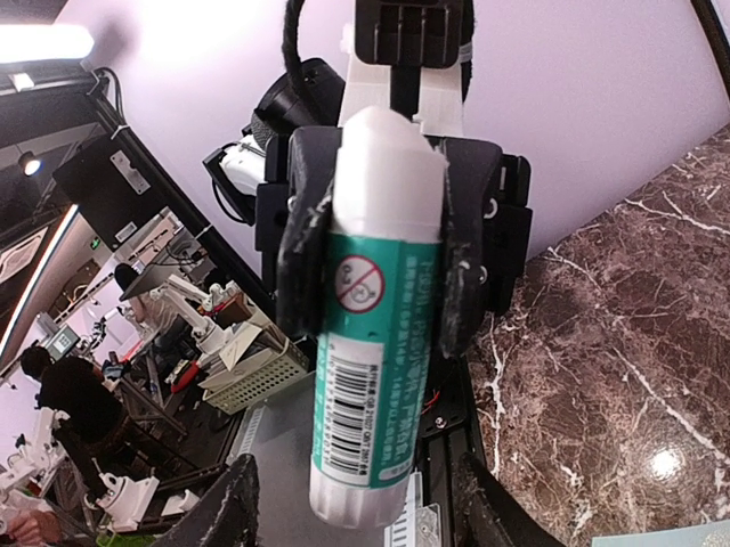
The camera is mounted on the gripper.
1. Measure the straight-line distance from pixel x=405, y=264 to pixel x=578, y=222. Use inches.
25.9 inches.
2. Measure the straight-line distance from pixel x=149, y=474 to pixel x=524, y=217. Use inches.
121.6 inches.
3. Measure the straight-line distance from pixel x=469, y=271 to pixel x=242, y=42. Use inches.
24.6 inches.
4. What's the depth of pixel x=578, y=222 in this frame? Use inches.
23.5 inches.
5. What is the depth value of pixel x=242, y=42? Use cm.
52.9 centimetres.
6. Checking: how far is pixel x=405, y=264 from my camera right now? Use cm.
6.6 centimetres.
